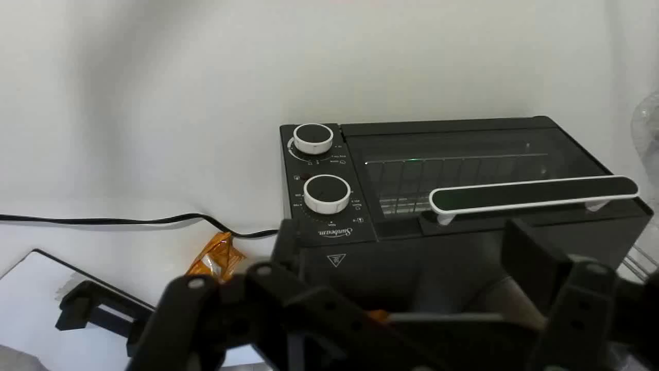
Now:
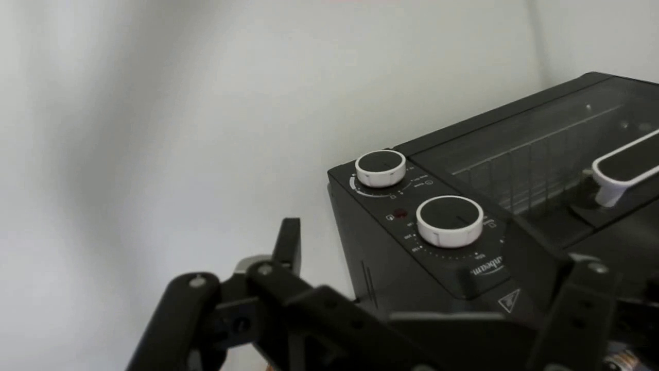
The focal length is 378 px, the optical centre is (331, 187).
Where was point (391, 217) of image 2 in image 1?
[297, 178]
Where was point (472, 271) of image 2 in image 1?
[319, 232]
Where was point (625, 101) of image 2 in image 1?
[547, 152]
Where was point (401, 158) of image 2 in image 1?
[329, 137]
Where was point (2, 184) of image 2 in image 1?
[37, 59]
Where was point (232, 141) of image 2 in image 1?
[212, 80]
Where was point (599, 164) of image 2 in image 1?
[435, 192]
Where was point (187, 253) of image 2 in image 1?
[160, 151]
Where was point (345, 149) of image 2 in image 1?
[303, 113]
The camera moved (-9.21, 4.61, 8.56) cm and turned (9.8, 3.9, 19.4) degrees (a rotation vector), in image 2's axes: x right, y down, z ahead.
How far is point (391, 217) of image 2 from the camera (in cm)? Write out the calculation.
Match in image 1: (297, 178)
Lens distortion: small
Without the rotation = (297, 178) rotated by (-9.8, -3.9, -19.4) degrees = (281, 259)
Shift in x = 281 - 391 = -110 px
Pixels from centre = 281 - 331 = -50 px
Depth = (focal length · move right - pixels from centre · move ahead) / shift = (378 · (-9.21) - (-50) · 8.56) / (-110) = (-3481.38 - (-428)) / (-110) = -3053.38 / (-110) = 27.8 cm
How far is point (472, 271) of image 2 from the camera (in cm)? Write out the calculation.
Match in image 1: (319, 232)
Lens distortion: small
Without the rotation = (319, 232) rotated by (-9.8, -3.9, -19.4) degrees = (320, 305)
Shift in x = 320 - 472 = -152 px
Pixels from centre = 320 - 331 = -11 px
Depth = (focal length · move right - pixels from centre · move ahead) / shift = (378 · (-9.21) - (-11) · 8.56) / (-152) = (-3481.38 - (-94.16)) / (-152) = -3387.22 / (-152) = 22.3 cm
